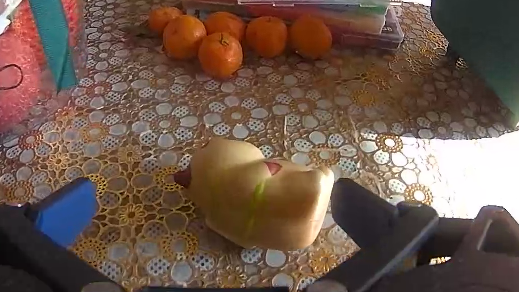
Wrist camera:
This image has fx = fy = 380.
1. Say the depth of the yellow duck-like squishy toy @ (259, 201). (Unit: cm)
16.2 cm
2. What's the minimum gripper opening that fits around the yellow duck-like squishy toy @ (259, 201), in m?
0.044 m
